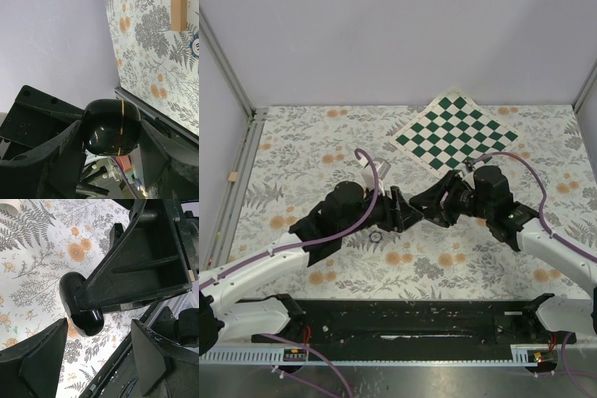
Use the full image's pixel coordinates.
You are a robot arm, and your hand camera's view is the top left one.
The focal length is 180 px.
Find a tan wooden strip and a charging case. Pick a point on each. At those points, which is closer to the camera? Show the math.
Tan wooden strip: pixel (179, 14), depth ≈ 28.7 cm
Charging case: pixel (112, 126), depth ≈ 12.9 cm
Depths: 12.9 < 28.7
Closer to the camera: charging case
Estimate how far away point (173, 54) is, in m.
0.355
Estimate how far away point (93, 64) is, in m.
0.755
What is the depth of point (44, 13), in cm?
63.2
